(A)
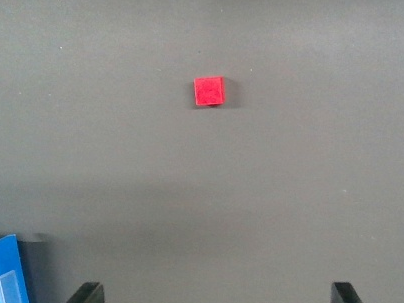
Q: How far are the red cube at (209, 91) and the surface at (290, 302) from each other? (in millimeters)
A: 349
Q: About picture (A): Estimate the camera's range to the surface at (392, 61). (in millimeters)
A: 508
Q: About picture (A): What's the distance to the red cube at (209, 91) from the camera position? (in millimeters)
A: 532
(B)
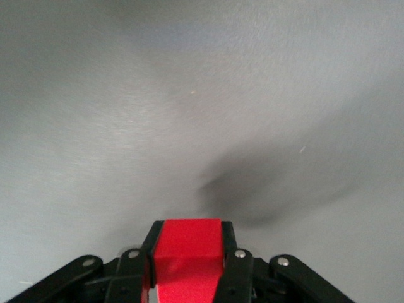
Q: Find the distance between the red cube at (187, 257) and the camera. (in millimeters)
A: 118
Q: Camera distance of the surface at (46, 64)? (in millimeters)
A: 171
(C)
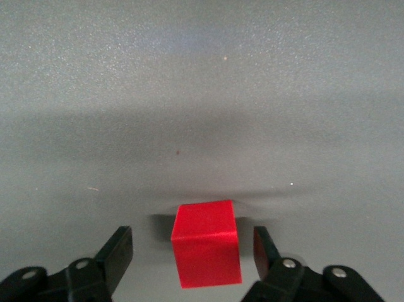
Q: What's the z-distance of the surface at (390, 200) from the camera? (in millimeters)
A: 161
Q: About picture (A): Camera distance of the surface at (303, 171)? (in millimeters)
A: 552
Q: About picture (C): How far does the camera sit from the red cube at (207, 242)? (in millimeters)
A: 126
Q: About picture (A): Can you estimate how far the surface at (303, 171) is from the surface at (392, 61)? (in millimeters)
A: 194
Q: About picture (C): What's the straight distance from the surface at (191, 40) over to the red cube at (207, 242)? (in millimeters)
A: 109
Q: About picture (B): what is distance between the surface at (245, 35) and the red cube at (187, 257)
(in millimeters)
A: 140
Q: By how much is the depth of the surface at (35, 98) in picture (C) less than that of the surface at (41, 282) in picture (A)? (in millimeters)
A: 498
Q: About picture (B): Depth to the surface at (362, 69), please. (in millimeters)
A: 162
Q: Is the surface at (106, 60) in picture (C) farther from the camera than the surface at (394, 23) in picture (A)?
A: nope
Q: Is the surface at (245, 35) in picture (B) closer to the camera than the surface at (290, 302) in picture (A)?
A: yep
